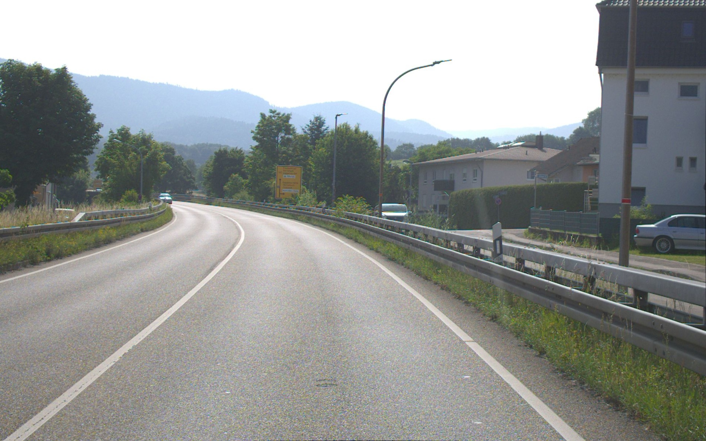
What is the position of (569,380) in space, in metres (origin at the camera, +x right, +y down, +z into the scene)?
(1.89, 1.42, 10.91)

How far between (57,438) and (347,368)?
3.83m

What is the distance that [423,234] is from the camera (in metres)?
30.6

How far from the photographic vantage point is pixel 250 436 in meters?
8.21

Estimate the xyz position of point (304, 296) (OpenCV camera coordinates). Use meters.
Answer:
(-0.72, 1.25, 19.58)

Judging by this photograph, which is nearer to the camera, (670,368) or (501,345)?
(670,368)

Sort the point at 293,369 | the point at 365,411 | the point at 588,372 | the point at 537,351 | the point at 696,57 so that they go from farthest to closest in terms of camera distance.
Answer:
the point at 696,57 > the point at 537,351 > the point at 293,369 > the point at 588,372 > the point at 365,411

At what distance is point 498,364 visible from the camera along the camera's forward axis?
11872 mm

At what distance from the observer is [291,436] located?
8.29 metres

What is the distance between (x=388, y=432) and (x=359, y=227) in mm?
41438

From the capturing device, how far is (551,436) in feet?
27.2

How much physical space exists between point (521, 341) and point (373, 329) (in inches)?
78.4

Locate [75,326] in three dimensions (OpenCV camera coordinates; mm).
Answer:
(-3296, 1320, 15105)

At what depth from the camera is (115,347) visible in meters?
13.0

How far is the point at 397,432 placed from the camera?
27.6 ft

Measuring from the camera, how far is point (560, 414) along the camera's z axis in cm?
918

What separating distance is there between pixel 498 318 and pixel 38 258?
14801 millimetres

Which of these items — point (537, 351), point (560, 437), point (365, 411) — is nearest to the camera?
point (560, 437)

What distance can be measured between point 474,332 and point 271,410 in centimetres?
590

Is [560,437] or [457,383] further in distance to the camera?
[457,383]

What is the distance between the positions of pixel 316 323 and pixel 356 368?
4.18 metres

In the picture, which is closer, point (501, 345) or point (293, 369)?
point (293, 369)

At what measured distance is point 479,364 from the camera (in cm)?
1183
